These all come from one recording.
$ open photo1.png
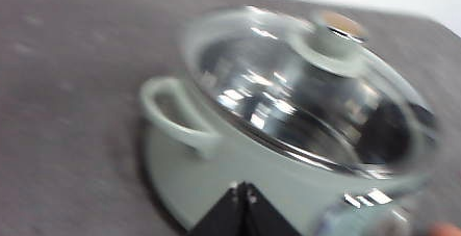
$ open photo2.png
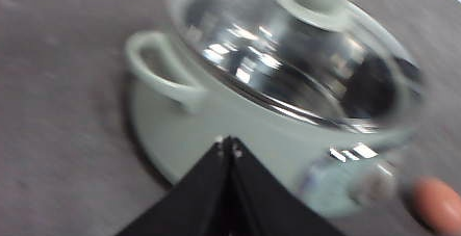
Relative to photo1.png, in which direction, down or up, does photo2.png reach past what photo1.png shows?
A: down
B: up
A

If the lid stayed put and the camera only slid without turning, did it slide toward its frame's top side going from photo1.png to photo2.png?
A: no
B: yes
A

